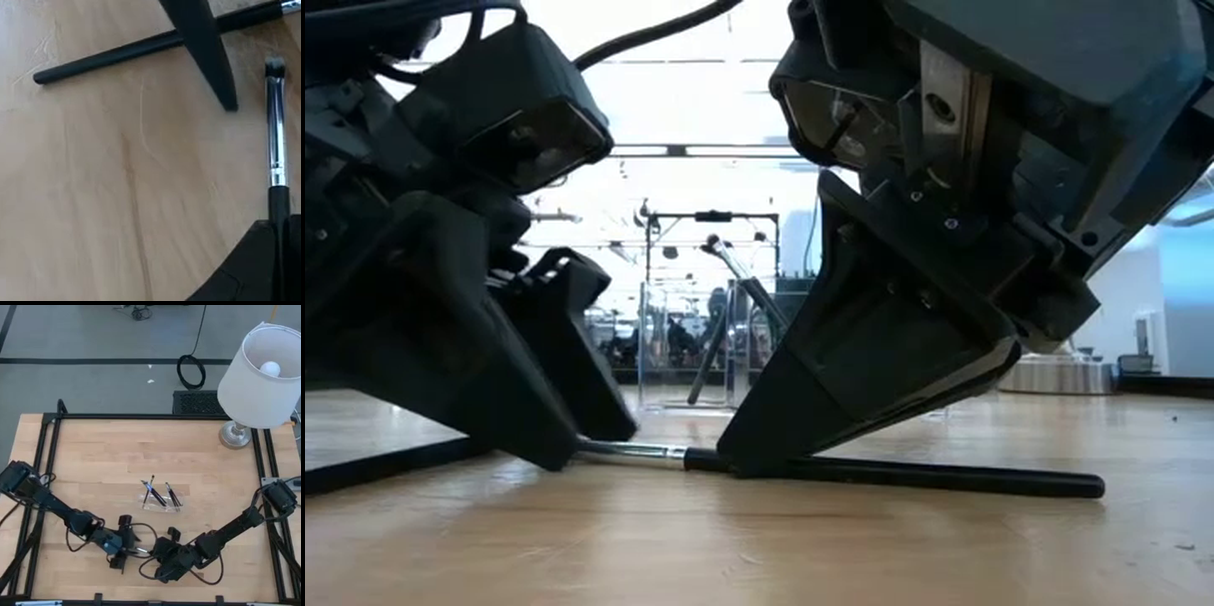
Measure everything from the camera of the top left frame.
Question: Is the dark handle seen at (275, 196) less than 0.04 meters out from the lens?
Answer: no

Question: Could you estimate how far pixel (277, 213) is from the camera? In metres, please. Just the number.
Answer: 0.101

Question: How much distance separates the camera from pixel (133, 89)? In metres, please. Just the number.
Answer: 0.153

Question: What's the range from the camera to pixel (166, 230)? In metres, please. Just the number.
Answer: 0.124

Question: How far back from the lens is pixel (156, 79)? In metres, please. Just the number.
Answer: 0.150

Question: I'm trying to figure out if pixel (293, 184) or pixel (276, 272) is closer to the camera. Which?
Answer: pixel (276, 272)

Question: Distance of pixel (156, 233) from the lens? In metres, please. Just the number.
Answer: 0.125

